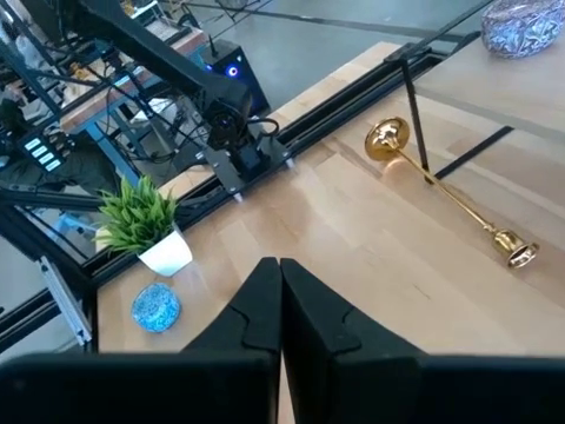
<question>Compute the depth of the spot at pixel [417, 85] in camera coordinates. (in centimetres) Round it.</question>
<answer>41 cm</answer>
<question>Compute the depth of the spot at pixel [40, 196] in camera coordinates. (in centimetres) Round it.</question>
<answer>54 cm</answer>
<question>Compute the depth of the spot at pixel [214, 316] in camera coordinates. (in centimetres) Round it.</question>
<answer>50 cm</answer>
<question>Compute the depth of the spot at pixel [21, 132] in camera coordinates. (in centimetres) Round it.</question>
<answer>168 cm</answer>
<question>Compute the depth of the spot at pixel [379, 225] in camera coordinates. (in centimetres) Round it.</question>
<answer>49 cm</answer>
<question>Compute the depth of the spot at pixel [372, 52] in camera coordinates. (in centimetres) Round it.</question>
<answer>83 cm</answer>
